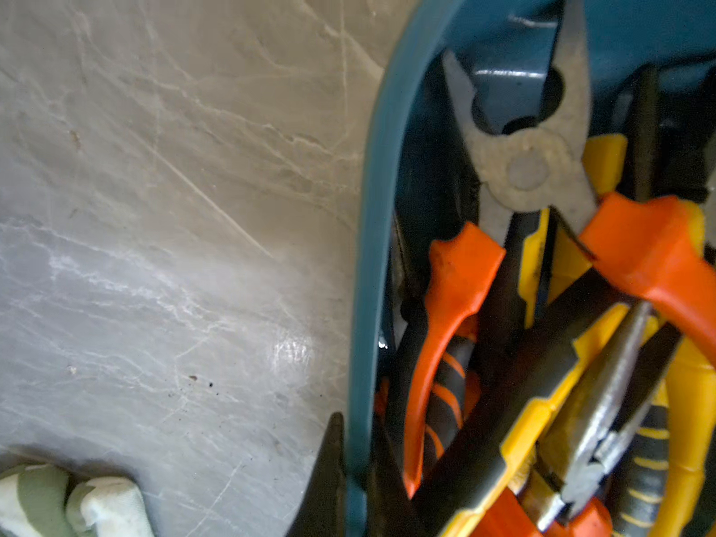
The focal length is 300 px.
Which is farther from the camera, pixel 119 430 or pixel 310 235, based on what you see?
pixel 119 430

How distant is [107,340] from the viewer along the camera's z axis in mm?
129

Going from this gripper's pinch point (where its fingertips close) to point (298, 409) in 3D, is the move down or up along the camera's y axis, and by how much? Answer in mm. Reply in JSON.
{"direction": "down", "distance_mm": 19}

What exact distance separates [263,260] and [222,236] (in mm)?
18

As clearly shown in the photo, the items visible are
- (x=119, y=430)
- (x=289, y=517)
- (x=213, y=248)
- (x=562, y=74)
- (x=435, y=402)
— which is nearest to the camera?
(x=562, y=74)

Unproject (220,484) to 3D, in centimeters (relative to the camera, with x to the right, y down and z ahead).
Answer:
(-7.5, 11.0, 16.4)

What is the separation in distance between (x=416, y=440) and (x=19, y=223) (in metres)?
0.161

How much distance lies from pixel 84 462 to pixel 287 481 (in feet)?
0.337

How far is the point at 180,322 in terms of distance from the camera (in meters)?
0.130

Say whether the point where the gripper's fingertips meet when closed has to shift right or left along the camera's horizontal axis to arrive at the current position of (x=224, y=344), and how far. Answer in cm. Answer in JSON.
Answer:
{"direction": "left", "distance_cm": 5.8}

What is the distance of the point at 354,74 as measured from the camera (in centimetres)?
10.4

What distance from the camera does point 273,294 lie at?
13.0 centimetres

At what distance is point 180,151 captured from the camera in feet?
0.350

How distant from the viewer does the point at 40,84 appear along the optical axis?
3.76 inches

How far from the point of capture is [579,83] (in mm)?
75

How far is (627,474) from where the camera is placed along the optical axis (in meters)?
0.104

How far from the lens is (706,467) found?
106 millimetres

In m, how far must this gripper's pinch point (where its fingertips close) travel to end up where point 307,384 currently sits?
0.056

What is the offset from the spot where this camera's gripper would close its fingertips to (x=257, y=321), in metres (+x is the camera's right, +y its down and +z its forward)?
(-0.042, -0.026, 0.036)

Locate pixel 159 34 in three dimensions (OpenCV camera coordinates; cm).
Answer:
(-6.5, -7.2, 9.4)

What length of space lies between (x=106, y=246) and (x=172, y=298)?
0.030 meters

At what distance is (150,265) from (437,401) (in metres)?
0.119

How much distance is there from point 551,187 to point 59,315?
18.5cm

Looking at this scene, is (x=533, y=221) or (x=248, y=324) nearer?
(x=533, y=221)

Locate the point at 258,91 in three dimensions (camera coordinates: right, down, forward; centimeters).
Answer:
(-3.5, -5.8, 10.3)

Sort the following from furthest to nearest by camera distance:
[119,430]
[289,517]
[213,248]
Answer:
[289,517], [119,430], [213,248]

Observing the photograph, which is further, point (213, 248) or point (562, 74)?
point (213, 248)
